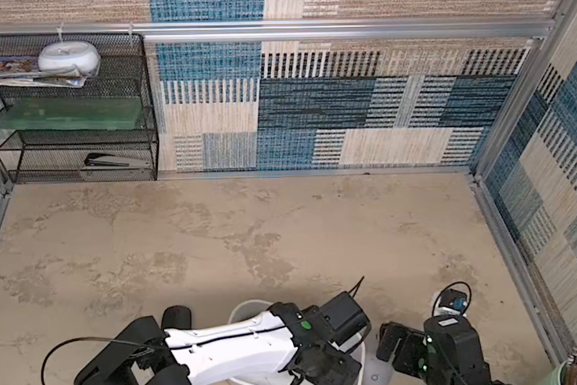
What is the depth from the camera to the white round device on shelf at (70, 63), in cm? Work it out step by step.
Opposite edges: (39, 63), (100, 63)
Actual span ≈ 10.8 cm
Span in the image = 100 - 39 = 61 px
Focal length ≈ 500 px
Depth = focal length * actual span / span in the image = 500 * 10.8 / 61 = 88.5 cm
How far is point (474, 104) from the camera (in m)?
1.129
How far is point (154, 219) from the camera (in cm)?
115.2
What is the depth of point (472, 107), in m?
1.133
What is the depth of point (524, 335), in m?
0.967
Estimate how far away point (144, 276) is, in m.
1.048
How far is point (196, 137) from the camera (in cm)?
118.8
